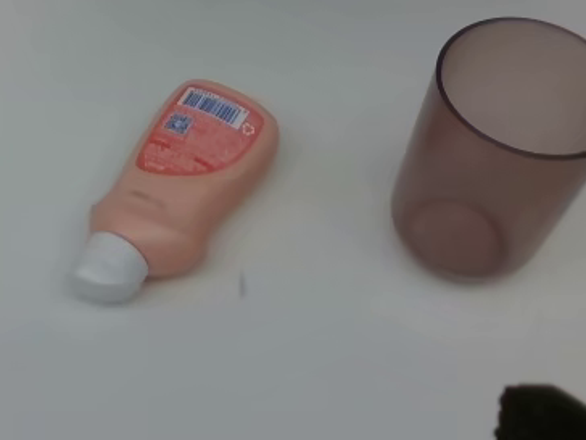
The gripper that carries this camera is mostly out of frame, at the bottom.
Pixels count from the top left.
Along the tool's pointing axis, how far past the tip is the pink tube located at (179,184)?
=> approx. 278 mm
